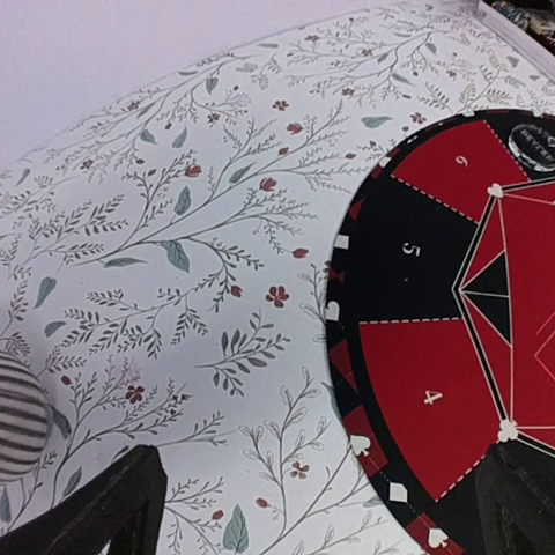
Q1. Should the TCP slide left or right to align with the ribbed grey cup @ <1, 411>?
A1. left

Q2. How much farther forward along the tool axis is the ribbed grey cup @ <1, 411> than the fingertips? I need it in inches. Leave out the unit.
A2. 2.4

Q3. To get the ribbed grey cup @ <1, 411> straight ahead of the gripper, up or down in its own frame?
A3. down

